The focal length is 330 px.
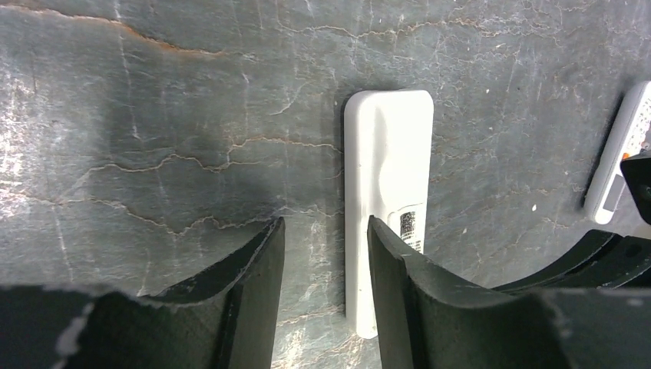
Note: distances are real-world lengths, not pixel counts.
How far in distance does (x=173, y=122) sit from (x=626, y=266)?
0.20 metres

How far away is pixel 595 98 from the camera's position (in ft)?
0.99

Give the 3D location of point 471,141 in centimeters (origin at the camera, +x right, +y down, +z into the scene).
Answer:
(9.2, -2.8, 21.5)

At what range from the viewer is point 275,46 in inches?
5.15

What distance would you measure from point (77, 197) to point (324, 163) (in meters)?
0.10

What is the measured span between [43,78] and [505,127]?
25.0 cm

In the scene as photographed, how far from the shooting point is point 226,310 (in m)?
0.06

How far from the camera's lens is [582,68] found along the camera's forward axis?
27.4cm

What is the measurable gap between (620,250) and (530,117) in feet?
0.40

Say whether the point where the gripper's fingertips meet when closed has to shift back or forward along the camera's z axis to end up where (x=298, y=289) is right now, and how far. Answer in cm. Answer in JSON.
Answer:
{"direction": "forward", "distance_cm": 1.8}

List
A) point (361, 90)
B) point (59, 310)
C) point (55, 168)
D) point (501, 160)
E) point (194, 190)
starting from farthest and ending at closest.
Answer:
point (501, 160) → point (361, 90) → point (194, 190) → point (55, 168) → point (59, 310)

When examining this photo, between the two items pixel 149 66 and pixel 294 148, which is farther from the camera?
pixel 294 148

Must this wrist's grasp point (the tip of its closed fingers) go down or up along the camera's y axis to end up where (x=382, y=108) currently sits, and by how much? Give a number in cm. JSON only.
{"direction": "up", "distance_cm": 5.3}

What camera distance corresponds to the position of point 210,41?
118 mm

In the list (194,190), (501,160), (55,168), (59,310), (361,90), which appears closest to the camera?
(59,310)

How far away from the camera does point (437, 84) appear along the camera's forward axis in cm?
18.6

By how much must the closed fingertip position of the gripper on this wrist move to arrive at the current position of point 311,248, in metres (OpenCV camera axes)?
(-0.007, 0.012, 0.016)

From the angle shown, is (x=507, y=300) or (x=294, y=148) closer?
(x=507, y=300)

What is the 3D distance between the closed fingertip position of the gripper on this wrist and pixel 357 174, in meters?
0.03

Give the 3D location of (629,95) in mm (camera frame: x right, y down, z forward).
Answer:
(296, -88, 324)

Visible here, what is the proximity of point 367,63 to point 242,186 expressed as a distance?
0.267 ft

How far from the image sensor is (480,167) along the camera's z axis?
22.9 cm

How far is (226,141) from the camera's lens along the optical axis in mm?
130

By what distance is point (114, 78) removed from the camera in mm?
105

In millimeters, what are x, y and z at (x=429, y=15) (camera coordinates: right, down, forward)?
(51, -87, 170)

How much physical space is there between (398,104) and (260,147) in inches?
2.51

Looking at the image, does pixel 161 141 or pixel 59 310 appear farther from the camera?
pixel 161 141
